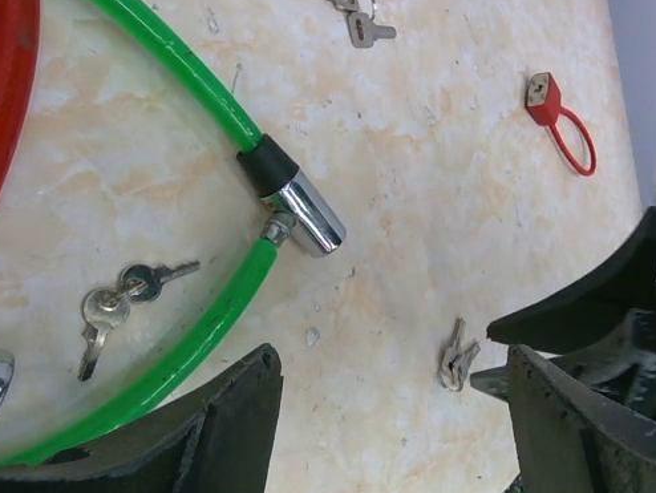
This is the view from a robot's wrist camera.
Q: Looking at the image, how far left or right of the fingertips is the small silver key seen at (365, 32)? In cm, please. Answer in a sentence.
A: The lateral offset of the small silver key seen at (365, 32) from the gripper fingertips is 1.8 cm to the left.
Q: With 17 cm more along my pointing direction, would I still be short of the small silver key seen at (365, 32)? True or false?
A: True.
